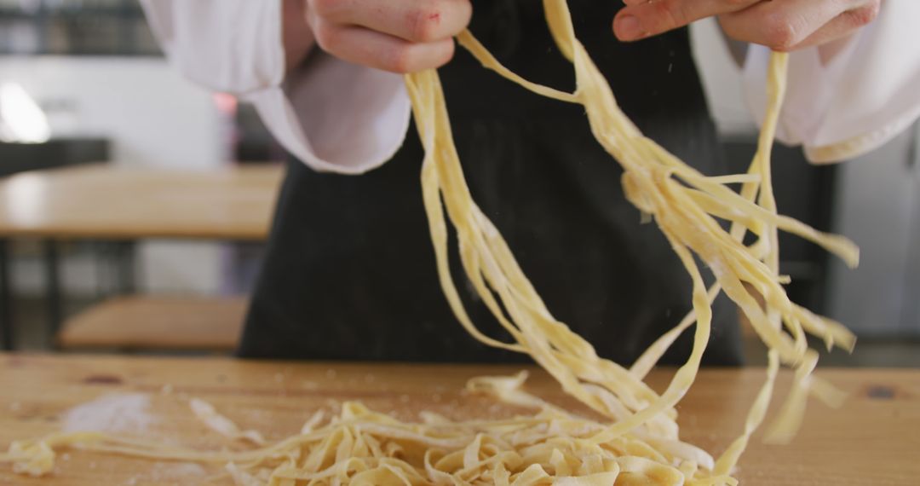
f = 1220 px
Report the point-to-point distance between point 876,177 and the wooden bench located at 157,323. Report lengths in m. Answer in JSON.
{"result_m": 2.55}
Out of point 761,22 and the wooden bench located at 157,323, which one is the farther away? Answer in JSON.
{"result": "wooden bench located at 157,323"}
Can you estimate how far point 324,259 is from point 761,22? Report lengths in m. Answer in JSON.
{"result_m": 0.66}
Could you figure out which of point 876,177 and point 331,355 is farther away? Answer in JSON.
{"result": "point 876,177"}
How far does point 324,259 lie from the point of view of this shot? Report lengths in m. Answer in JSON.
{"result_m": 1.53}
